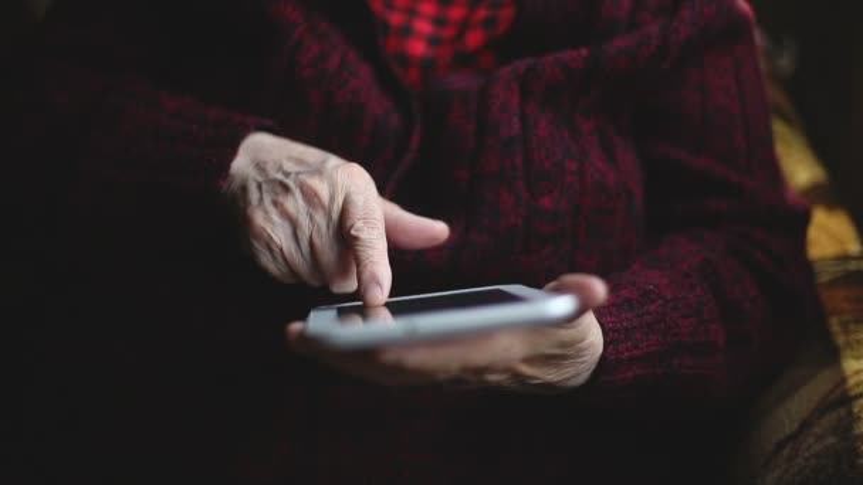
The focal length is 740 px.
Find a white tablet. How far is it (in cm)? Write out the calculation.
Location: (437, 316)
Endpoints: (307, 331), (576, 302)
Size in the image = sqrt((576 - 307)^2 + (331 - 302)^2) = 271 px
Actual size ≈ 18.5 cm
Distance = focal length * actual size / size in the image = 740 * 18.5 / 271 = 50.5 cm
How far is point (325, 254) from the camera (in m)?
0.721
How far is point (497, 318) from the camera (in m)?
0.488
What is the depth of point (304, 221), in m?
0.730
